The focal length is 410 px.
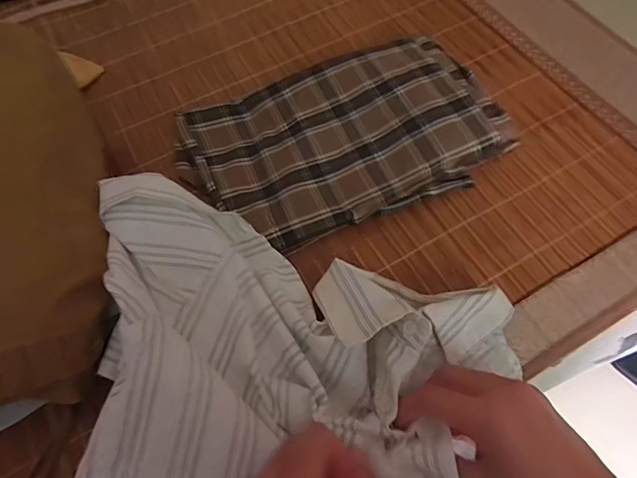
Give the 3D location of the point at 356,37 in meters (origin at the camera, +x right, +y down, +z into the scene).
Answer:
(0.052, -0.274, 0.552)

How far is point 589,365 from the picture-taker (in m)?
0.490

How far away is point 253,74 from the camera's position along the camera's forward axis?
53.3cm

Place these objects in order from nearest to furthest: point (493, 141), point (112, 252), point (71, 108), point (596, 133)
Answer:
1. point (112, 252)
2. point (71, 108)
3. point (493, 141)
4. point (596, 133)

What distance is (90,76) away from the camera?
1.739ft

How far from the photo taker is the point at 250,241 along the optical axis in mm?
383

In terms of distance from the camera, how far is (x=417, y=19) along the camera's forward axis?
566 mm

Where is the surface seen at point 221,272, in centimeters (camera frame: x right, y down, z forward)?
(-8.1, 2.8, 34.1)

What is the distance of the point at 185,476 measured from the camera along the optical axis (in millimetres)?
283

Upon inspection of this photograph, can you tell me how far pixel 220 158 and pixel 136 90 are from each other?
171 millimetres

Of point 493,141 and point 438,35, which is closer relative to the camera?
point 493,141

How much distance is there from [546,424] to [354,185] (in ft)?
0.877

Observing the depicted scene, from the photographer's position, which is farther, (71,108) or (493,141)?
(493,141)

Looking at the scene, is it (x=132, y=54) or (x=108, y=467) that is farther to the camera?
(x=132, y=54)

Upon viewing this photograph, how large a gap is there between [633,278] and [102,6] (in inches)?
29.70

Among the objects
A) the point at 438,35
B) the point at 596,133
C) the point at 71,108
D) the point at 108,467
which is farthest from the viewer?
the point at 438,35

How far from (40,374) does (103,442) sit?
0.073 metres

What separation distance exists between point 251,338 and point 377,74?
1.090 ft

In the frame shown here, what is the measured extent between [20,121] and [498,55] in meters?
0.539

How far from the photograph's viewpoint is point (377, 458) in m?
0.289

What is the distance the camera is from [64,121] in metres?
0.364

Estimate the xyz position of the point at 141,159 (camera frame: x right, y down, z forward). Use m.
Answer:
(-0.207, -0.093, 0.475)

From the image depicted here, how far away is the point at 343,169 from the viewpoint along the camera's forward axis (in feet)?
1.446
